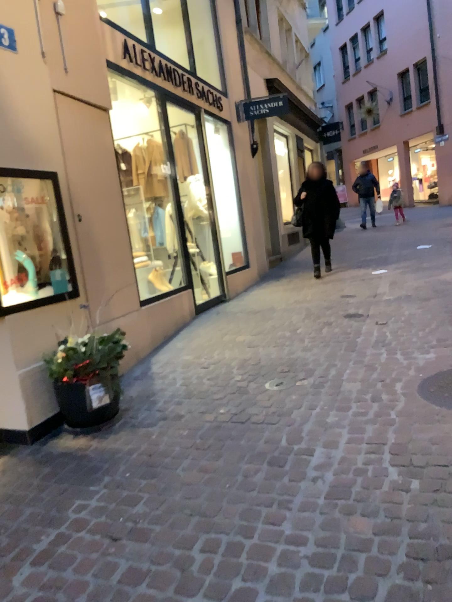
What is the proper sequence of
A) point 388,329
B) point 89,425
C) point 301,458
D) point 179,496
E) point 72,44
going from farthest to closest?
point 388,329, point 72,44, point 89,425, point 301,458, point 179,496

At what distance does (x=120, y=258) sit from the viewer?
435cm

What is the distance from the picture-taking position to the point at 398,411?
9.26 feet

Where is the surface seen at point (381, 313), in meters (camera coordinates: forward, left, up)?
(4.87, -1.50, -0.18)

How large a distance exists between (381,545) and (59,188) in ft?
9.88

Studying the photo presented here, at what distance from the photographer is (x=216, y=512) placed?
7.16 ft

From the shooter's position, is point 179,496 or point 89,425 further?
point 89,425

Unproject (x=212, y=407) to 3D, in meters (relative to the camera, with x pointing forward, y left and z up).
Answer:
(3.31, 0.09, -0.73)

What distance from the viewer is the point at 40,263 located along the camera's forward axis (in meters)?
3.52

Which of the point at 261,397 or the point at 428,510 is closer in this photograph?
the point at 428,510

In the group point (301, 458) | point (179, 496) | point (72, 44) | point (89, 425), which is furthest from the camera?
point (72, 44)

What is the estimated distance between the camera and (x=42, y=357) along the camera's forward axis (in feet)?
10.8

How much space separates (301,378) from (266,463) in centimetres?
112

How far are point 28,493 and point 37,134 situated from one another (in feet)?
7.51

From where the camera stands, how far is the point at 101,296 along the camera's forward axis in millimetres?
4020

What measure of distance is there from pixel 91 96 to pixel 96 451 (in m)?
2.73

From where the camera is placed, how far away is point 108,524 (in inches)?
86.8

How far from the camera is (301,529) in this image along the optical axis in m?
2.00

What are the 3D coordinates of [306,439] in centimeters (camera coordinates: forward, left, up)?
(271, -43, -78)

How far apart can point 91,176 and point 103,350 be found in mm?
1513

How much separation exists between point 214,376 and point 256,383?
0.40 metres

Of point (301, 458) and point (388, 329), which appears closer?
point (301, 458)

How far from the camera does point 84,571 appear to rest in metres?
1.93
